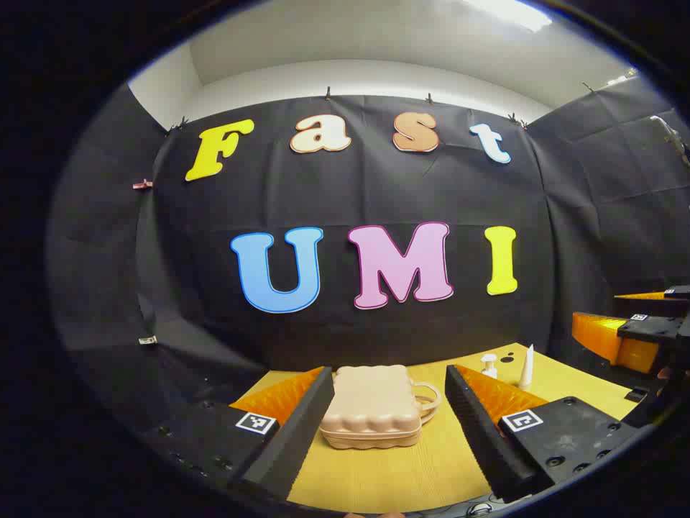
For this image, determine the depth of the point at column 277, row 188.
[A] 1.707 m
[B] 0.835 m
[B] 0.835 m
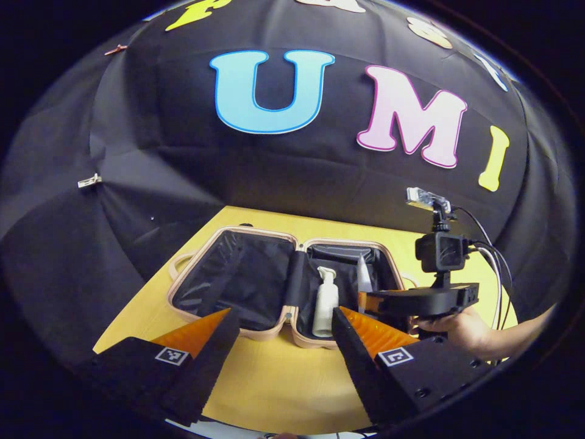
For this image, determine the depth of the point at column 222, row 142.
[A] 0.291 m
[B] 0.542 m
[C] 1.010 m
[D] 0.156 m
[B] 0.542 m
